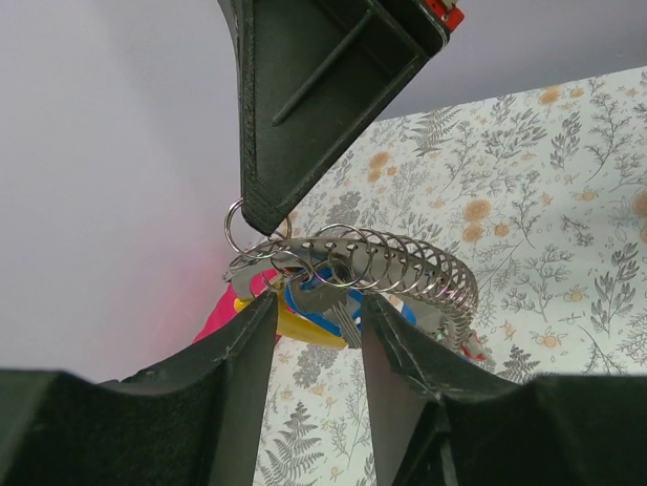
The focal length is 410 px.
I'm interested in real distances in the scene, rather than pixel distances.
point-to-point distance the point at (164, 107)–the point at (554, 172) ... 66 centimetres
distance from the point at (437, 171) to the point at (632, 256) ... 32 centimetres
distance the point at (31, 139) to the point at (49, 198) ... 9 centimetres
